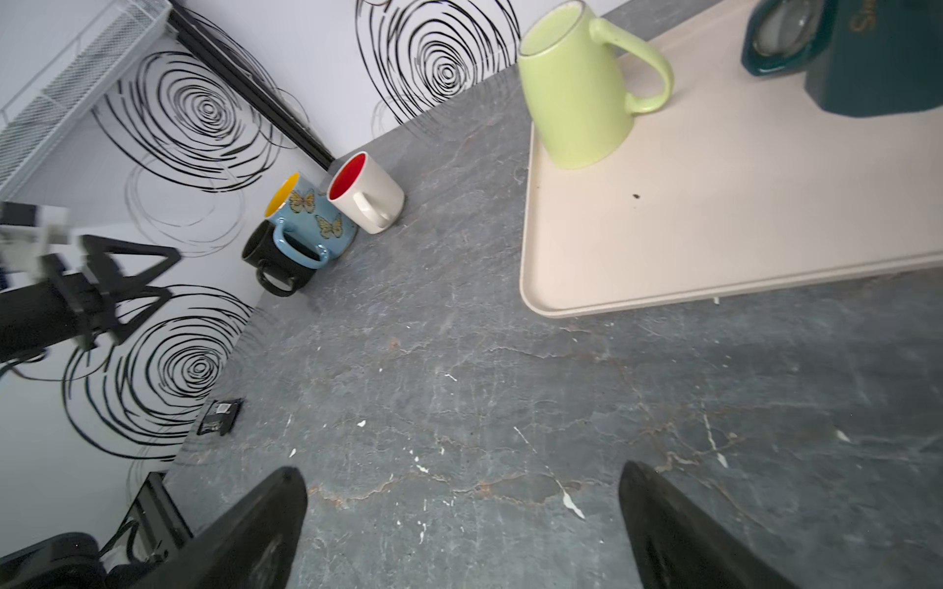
Gripper yanks the mug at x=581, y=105 sideways, camera view: which way does it go, right or left?
Left
If you kept only the pixel columns with index above width / 2, would the part of the beige rounded plastic tray at x=751, y=193 still be visible?
Yes
Counting everything to the gripper's right as seen by the camera, is the mug one of the things counted?
Yes
If this photo were placed immediately to the left of another photo, would the beige rounded plastic tray at x=751, y=193 be closer to the join than to this photo's outer edge?
Yes
